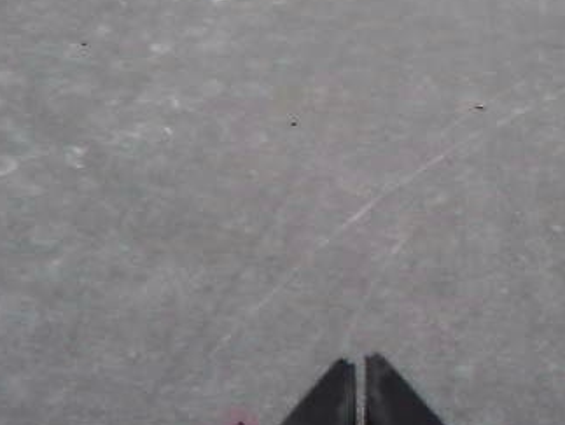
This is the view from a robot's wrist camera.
Query: Tell me the distance from the viewpoint to point 170,76.
Options: 43.4 cm | 26.1 cm
Result: 43.4 cm
Query: Tell me the distance from the viewpoint to point 125,390.
Options: 93.0 cm | 13.6 cm | 25.8 cm | 49.0 cm
Result: 25.8 cm
Query: Tell me the distance from the viewpoint to point 58,27.
Options: 100.3 cm | 46.8 cm
Result: 46.8 cm
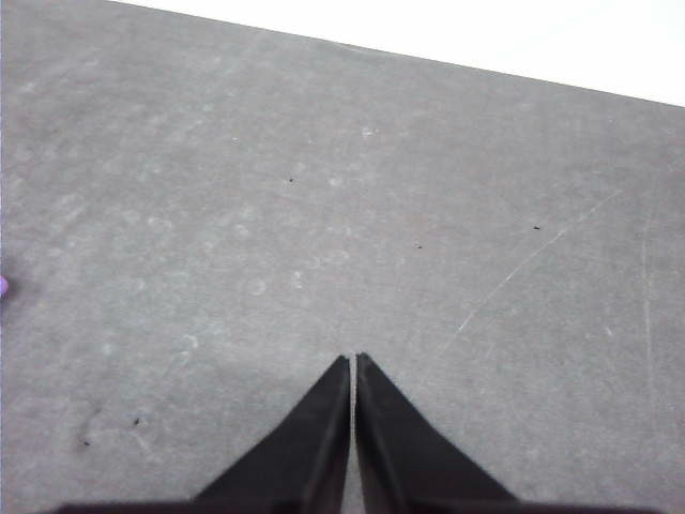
Query: Tell me the distance from the viewpoint to point 492,195.
Options: 29.6 cm | 71.1 cm | 19.1 cm | 45.9 cm
Result: 45.9 cm
Query: Tell me the distance from the viewpoint to point 337,252.
Options: 93.0 cm | 60.0 cm | 38.7 cm | 25.0 cm
Result: 38.7 cm
Query: Tell me the distance from the viewpoint to point 109,490.
Options: 8.6 cm | 17.7 cm | 12.3 cm | 25.5 cm
Result: 25.5 cm
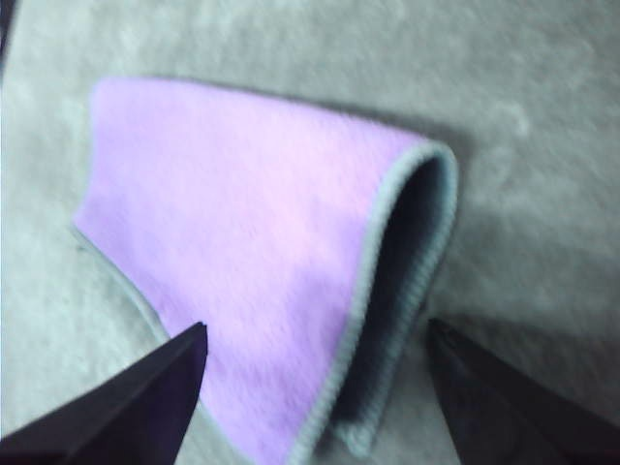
Query: Tell me the distance from the viewpoint to point 332,137.
Options: 8.2 cm | 4.8 cm | 13.9 cm | 2.8 cm
Result: 13.9 cm
Query: Tell me the distance from the viewpoint to point 230,183.
Options: 91.2 cm | 19.2 cm | 41.8 cm | 8.8 cm
Result: 19.2 cm
Query: Tell me the distance from the viewpoint to point 499,20.
Options: 8.1 cm | 12.7 cm
Result: 12.7 cm
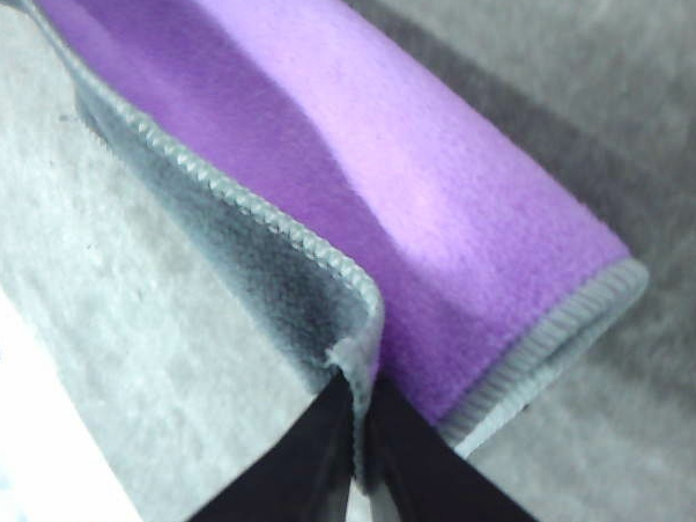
Query: Tell me the distance from the viewpoint to point 631,270.
Options: 10.9 cm | 5.6 cm
Result: 10.9 cm
Query: Tell me the distance from the viewpoint to point 120,264.
Options: 14.1 cm | 28.0 cm
Result: 28.0 cm
Query: Tell me the distance from the viewpoint to point 541,291.
Options: 11.1 cm | 6.5 cm
Result: 11.1 cm
